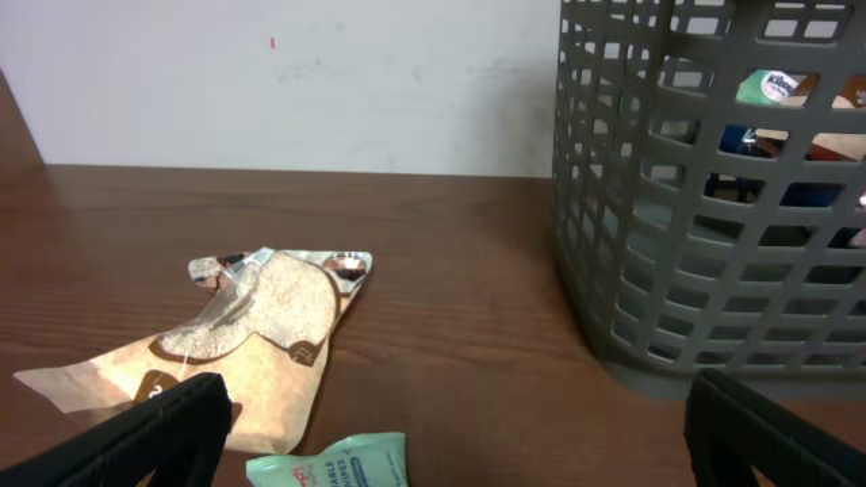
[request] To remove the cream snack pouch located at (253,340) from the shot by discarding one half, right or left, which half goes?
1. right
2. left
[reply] 2
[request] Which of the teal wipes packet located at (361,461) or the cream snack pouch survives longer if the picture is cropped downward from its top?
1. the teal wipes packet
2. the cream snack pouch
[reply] 1
